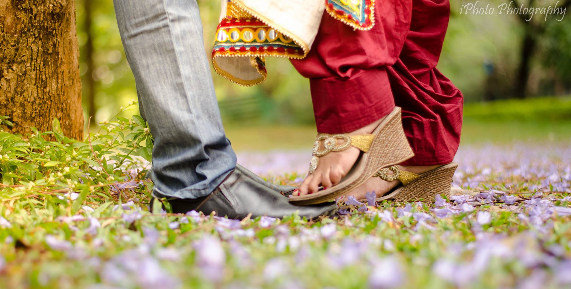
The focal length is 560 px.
Give the depth of the spot at pixel (73, 102) relative to the camera.

111.2 centimetres

Is the separation between the black leather shoe near (248, 201) and the camera under 120 centimetres? Answer yes or no.

yes

What's the range from the camera to the sandal strap near (334, 147)?

91.1 centimetres

What's the camera's distance to the gold wedge sandal near (367, 161)?

90.4 centimetres

